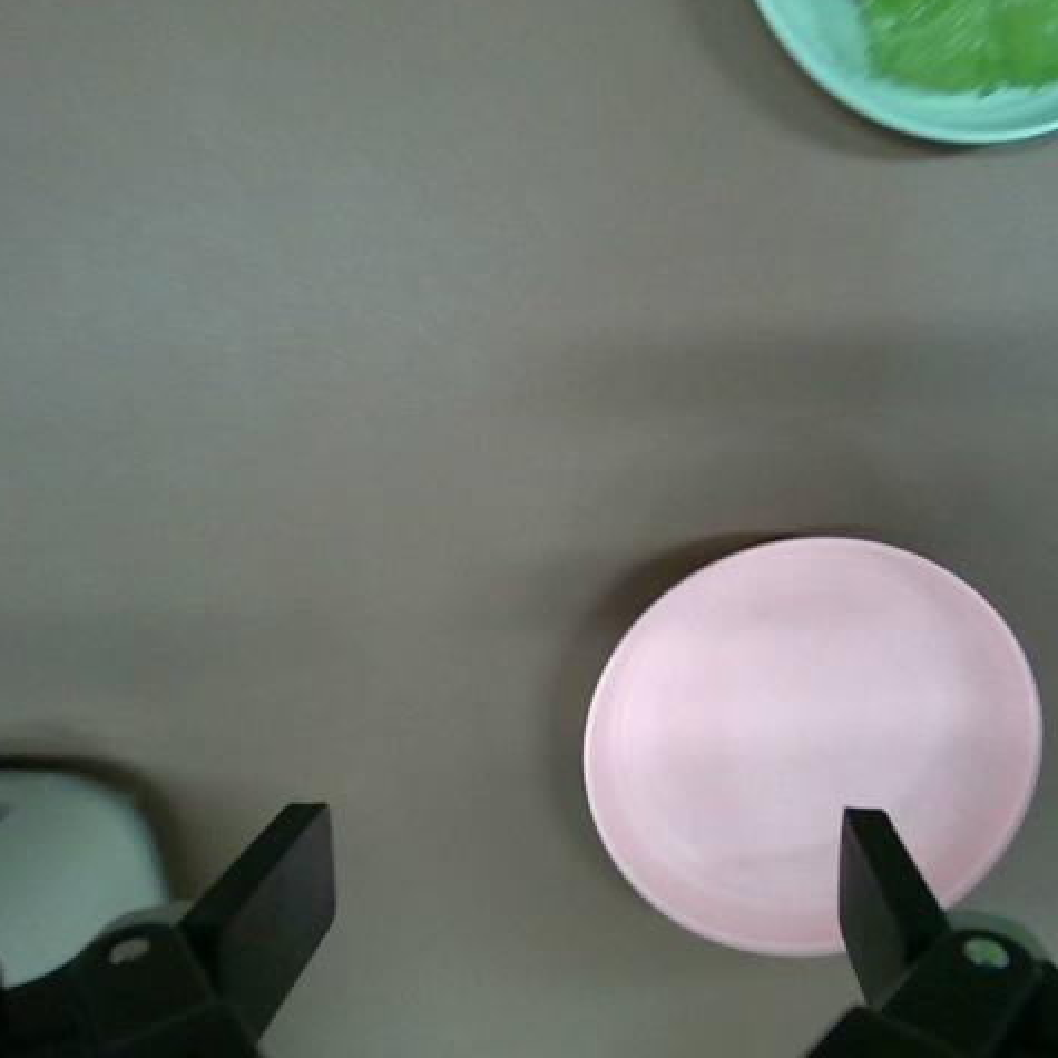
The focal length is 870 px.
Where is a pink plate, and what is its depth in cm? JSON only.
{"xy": [814, 678], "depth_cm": 39.1}
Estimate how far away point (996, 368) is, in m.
0.372
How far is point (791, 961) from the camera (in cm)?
43.6
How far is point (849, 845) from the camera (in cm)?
14.1
